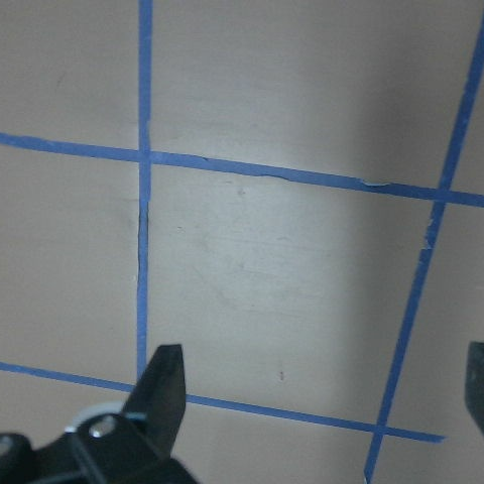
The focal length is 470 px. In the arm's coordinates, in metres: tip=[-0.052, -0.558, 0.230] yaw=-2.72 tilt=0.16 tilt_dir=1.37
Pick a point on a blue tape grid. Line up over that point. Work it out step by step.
Blue tape grid: at (440, 196)
Going straight down, the gripper lands at: (337, 192)
Error right in the picture ≈ 0.080 m
Error up in the picture ≈ -0.002 m
Picture right, in the arm's axes = (cos(yaw), sin(yaw)) = (cos(-2.72), sin(-2.72)) = (-0.912, -0.409)
Picture up, in the arm's axes = (-sin(yaw), cos(yaw)) = (0.409, -0.912)
Move = error right × picture right + error up × picture up = 0.080 × (-0.912, -0.409) + (-0.002) × (0.409, -0.912) = (-0.074, -0.031) m
Target = tip + move = (-0.052, -0.558) + (-0.074, -0.031) = (-0.126, -0.589) m
Length of the move = √((-0.074)² + (-0.031)²) = 0.080 m
Lined up before the move (within 0.02 m)? 0.080 ≥ 0.02, so no
